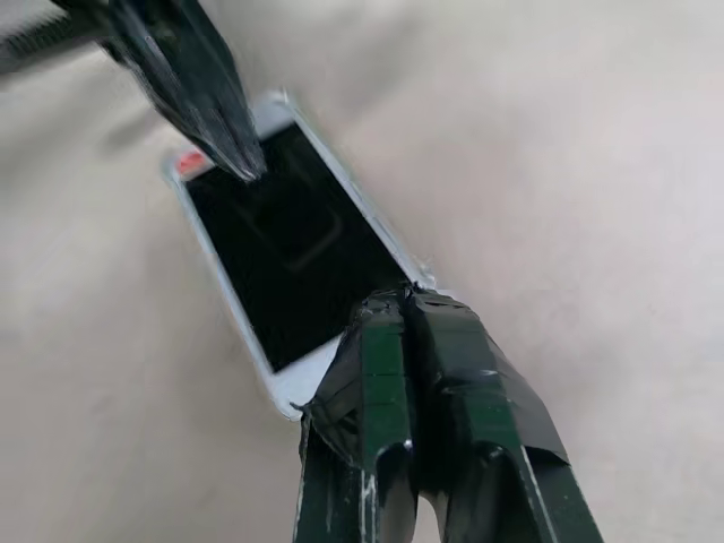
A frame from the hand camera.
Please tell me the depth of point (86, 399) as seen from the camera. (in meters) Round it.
0.15 m
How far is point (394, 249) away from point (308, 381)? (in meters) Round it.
0.05 m
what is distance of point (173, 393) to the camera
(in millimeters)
144 mm
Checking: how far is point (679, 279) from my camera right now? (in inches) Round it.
5 in
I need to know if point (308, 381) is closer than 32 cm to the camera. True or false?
true
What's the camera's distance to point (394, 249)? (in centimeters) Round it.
15 cm
